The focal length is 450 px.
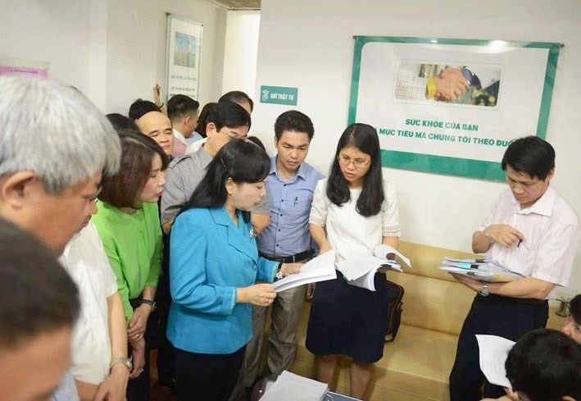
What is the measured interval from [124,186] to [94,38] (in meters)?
2.57

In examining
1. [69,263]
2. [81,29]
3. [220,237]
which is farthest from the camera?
[81,29]

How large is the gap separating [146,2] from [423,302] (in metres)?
3.30

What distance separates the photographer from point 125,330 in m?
1.42

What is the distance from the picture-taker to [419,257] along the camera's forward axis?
3.05 meters

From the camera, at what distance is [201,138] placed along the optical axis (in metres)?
4.03

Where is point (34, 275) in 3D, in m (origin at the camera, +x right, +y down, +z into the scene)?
(-0.24, 0.07, 0.43)

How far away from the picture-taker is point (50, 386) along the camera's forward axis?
481 millimetres

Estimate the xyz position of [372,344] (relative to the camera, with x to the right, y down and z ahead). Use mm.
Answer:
(419, 733, 2303)

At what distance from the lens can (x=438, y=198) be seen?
3072mm

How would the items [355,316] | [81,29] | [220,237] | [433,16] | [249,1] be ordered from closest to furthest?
[220,237] → [355,316] → [433,16] → [81,29] → [249,1]

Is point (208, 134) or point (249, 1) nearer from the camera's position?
point (208, 134)

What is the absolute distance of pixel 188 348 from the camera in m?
1.68

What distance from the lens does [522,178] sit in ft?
5.93

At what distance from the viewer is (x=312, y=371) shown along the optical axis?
2697 millimetres

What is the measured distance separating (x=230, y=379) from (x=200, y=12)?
4.02 metres

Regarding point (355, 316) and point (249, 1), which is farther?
point (249, 1)

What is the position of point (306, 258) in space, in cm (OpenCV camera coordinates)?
(9, 33, 258)

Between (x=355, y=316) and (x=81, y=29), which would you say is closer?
(x=355, y=316)

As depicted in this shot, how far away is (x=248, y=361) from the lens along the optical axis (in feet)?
8.55

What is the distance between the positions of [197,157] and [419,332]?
184 cm

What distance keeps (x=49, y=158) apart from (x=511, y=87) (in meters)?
2.82

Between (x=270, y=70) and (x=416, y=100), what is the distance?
3.58 ft
